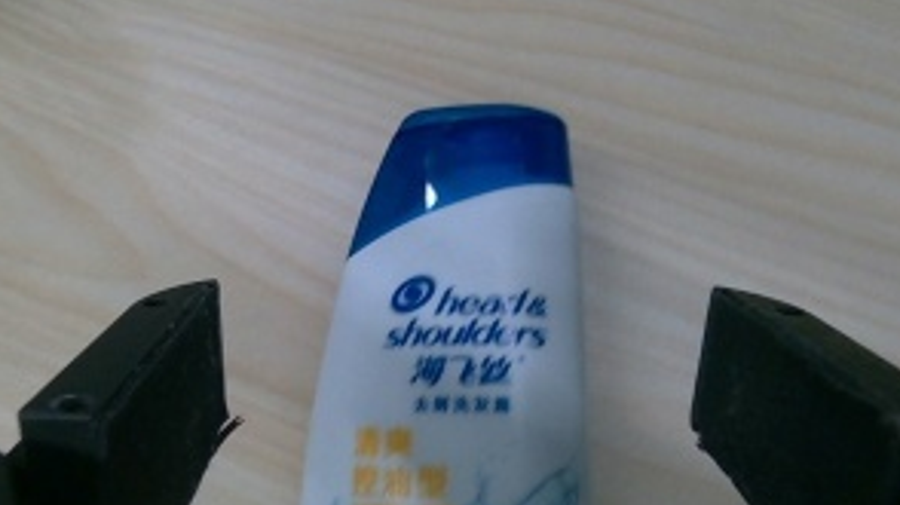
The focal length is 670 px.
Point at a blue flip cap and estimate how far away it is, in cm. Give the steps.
Pixel: (469, 151)
Opposite edges: (371, 187), (561, 127)
Apparent span = √((561 − 371)² + (187 − 127)²) = 199 px
True span ≈ 4.6 cm
Depth = focal length × true span / apparent span = 670 × 4.6 / 199 = 15.5 cm
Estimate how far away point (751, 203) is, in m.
0.177
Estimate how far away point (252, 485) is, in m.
0.163
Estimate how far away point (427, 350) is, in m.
0.135
